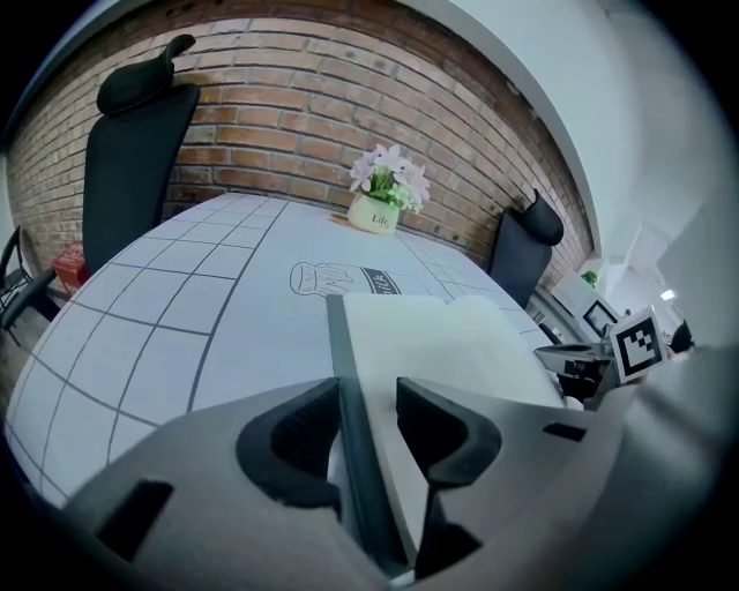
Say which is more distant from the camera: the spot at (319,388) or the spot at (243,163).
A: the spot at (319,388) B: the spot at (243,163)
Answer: B
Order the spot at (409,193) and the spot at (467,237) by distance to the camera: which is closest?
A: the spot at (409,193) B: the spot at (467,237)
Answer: A
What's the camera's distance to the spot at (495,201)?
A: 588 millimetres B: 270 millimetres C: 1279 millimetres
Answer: A
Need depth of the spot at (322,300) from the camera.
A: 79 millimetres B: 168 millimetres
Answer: B
